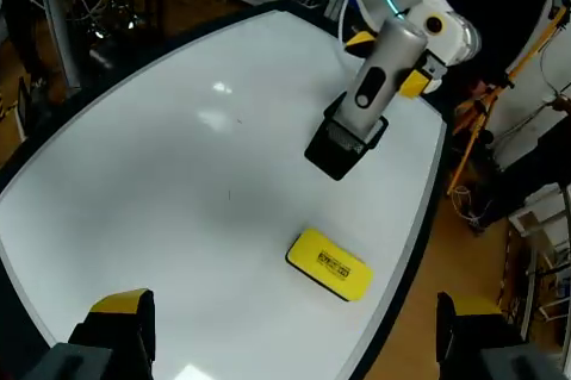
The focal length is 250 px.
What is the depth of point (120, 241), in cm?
25.5
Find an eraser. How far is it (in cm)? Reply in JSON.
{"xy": [328, 263], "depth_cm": 29.4}
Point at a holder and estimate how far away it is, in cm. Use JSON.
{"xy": [337, 148], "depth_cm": 34.1}
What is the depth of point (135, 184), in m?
0.293
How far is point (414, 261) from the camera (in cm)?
36.2
